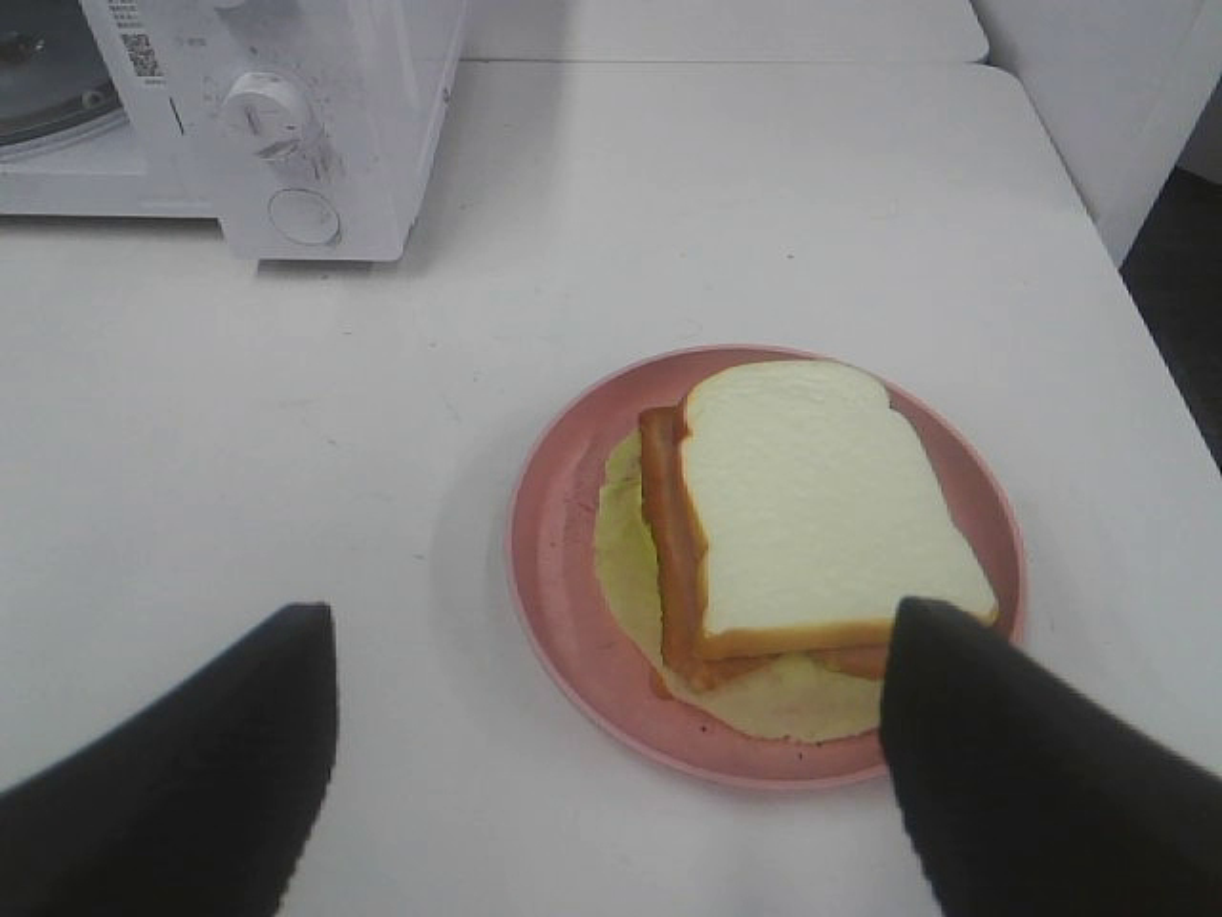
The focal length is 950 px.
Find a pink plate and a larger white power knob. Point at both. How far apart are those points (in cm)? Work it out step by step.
Pink plate: at (592, 660), depth ≈ 37.2 cm
Larger white power knob: at (270, 119), depth ≈ 43.8 cm
Gap across the image ≈ 27.4 cm
Depth gap = 43.8 − 37.2 = 6.6 cm
Straight-line distance = √(gap across the image² + depth gap²) = √(27.4² + 6.6²) = 28.2 cm
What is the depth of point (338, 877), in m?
0.327
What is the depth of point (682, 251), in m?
0.554
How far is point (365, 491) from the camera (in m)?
0.437
